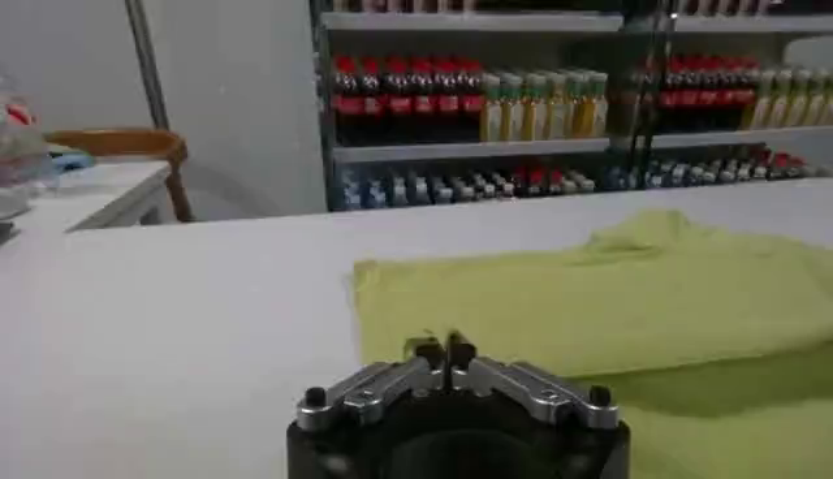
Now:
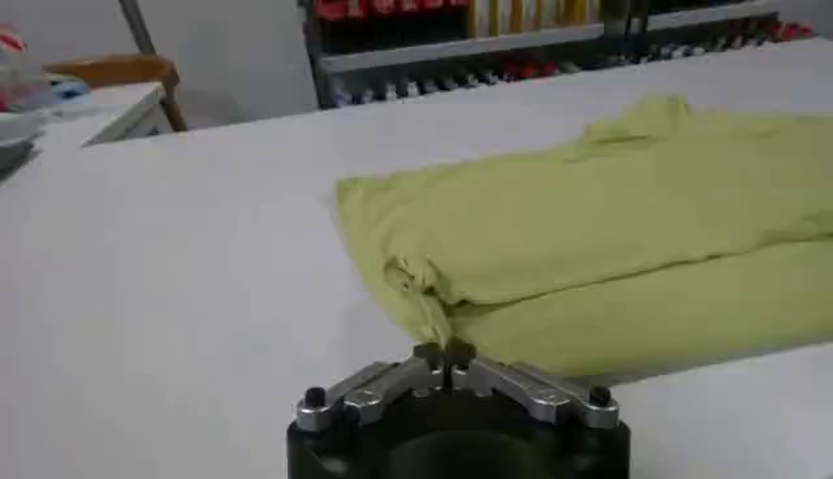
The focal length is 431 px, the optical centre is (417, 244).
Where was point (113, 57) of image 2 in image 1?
[124, 129]
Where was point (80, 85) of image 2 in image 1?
[83, 158]
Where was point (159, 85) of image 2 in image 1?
[165, 165]
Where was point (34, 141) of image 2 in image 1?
[15, 219]
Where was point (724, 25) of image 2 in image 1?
[718, 148]
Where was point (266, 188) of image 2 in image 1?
[271, 308]
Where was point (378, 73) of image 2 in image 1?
[387, 166]
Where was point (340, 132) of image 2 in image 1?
[358, 240]
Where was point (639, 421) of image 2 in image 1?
out of view
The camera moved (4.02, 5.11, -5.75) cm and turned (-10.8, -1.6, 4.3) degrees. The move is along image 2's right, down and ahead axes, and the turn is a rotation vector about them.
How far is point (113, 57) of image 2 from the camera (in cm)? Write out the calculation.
Same point in image 1: (124, 129)
Lens distortion: small
With the camera's turn undone = (124, 129) rotated by (10.8, 1.6, -4.3) degrees = (112, 63)
Parallax in y = 63 - 57 = 6 px, too small to triangulate
Depth by eye ~ 143.0 cm
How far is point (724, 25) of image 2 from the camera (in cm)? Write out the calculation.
Same point in image 1: (718, 148)
Lens distortion: small
With the camera's turn undone = (718, 148) rotated by (10.8, 1.6, -4.3) degrees = (746, 29)
Parallax in x = 746 - 724 = 22 px
Pixels from centre = 746 - 417 = 329 px
Depth = (focal length * move right - pixels from centre * move ahead) / parallax = (431 * 4.02 - 329 * (-5.75)) / 22 = (1732.62 - (-1891.75)) / 22 = 3624.37 / 22 = 164.7 cm
